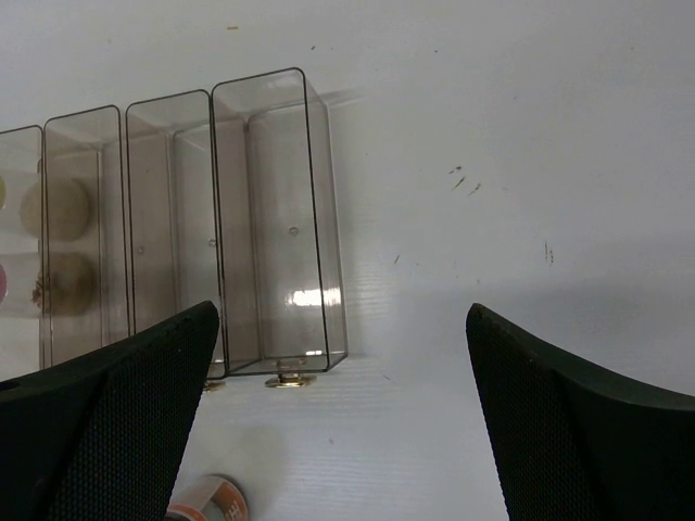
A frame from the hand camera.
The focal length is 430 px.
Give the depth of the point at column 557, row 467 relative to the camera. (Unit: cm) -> 8.0
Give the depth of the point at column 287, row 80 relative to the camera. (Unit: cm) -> 34.4
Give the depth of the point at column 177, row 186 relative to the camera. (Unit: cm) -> 40.1
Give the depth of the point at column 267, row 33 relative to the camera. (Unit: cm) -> 39.4
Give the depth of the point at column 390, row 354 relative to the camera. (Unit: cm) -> 35.0
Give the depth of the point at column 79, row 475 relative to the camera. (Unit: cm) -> 7.7
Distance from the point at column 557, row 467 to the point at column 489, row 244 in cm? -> 27.3
